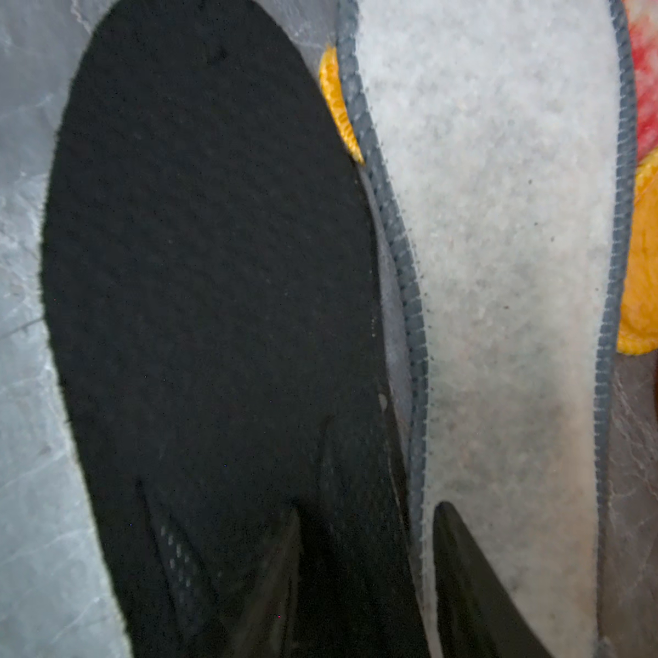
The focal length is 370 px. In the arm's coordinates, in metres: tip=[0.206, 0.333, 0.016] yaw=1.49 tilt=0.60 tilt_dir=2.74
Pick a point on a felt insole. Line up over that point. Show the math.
Felt insole: at (488, 94)
Going straight down, the gripper lands at: (361, 531)
Offset right in the image ~ 0.031 m
Offset up in the image ~ 0.107 m
Image right, in the arm's axes = (cos(yaw), sin(yaw)) = (cos(1.49), sin(1.49)) = (0.081, 0.997)
Image up, in the arm's axes = (-sin(yaw), cos(yaw)) = (-0.997, 0.081)
Move = offset right * image right + offset up * image up = 0.031 * (0.081, 0.997) + 0.107 * (-0.997, 0.081) = (-0.104, 0.040) m
Target = tip + move = (0.206, 0.333) + (-0.104, 0.040) = (0.102, 0.373) m
Length of the move = sqrt((-0.104)**2 + 0.040**2) = 0.111 m
Lined up before moving (within 0.02 m)? 0.111 >= 0.02, so no
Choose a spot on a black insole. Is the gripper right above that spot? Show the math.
Black insole: at (210, 264)
Going straight down, the gripper lands at: (361, 531)
Offset right in the image ~ -0.039 m
Offset up in the image ~ 0.063 m
Image right, in the arm's axes = (cos(yaw), sin(yaw)) = (cos(1.49), sin(1.49)) = (0.081, 0.997)
Image up, in the arm's axes = (-sin(yaw), cos(yaw)) = (-0.997, 0.081)
Move = offset right * image right + offset up * image up = -0.039 * (0.081, 0.997) + 0.063 * (-0.997, 0.081) = (-0.066, -0.034) m
Target = tip + move = (0.206, 0.333) + (-0.066, -0.034) = (0.140, 0.299) m
Length of the move = sqrt((-0.066)**2 + (-0.034)**2) = 0.074 m
Lined up (within 0.02 m)? 0.074 >= 0.02, so no
